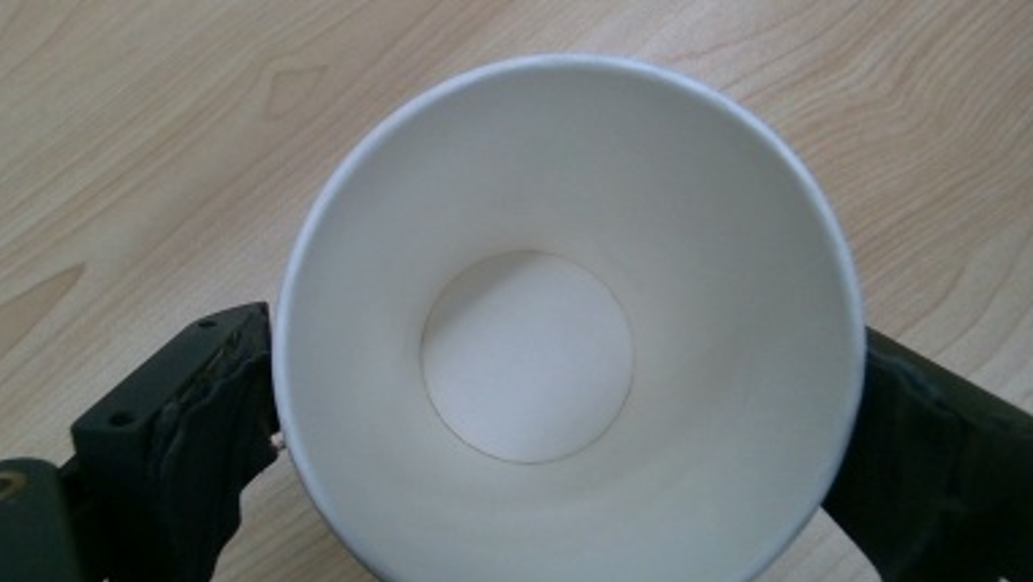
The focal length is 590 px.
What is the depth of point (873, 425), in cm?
7.2
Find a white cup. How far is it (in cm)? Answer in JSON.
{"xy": [569, 324], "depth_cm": 15.0}
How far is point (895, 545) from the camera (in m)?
0.071
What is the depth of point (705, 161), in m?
0.075
